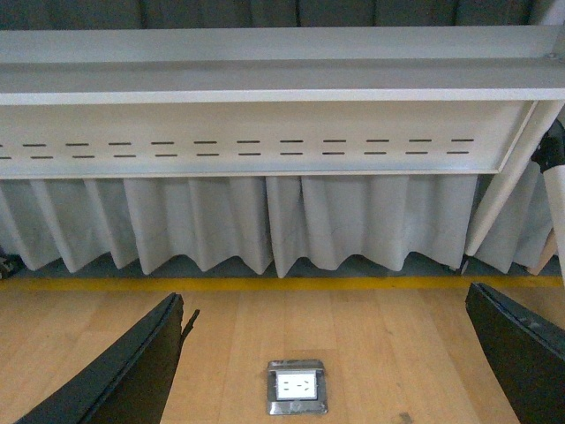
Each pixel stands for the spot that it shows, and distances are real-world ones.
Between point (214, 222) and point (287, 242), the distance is 20.2 cm.
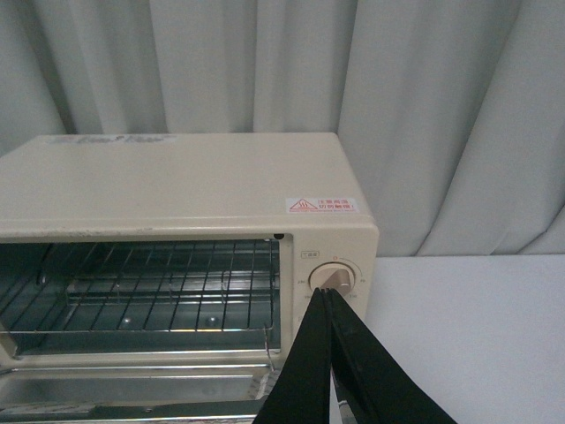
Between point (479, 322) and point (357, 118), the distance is 29.0 cm.
